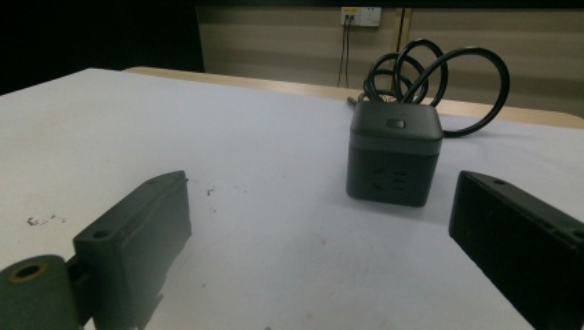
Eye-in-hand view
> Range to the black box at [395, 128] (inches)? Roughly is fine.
8 in.
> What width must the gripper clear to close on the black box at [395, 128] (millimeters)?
55 mm.
